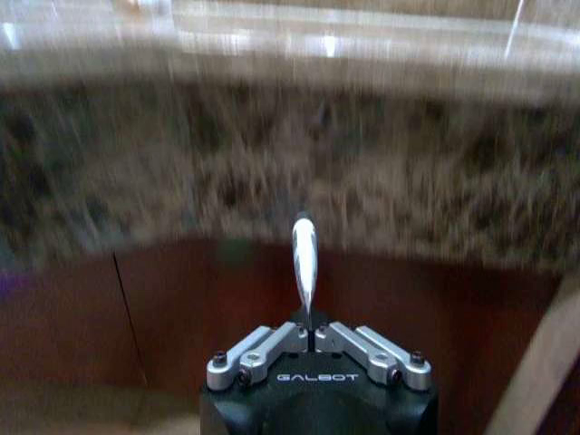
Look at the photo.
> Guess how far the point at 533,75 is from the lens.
23.2 cm.
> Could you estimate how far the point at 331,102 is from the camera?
26.5 cm.
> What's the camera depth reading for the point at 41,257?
35.7 cm.
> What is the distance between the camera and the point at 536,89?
23.5 cm.
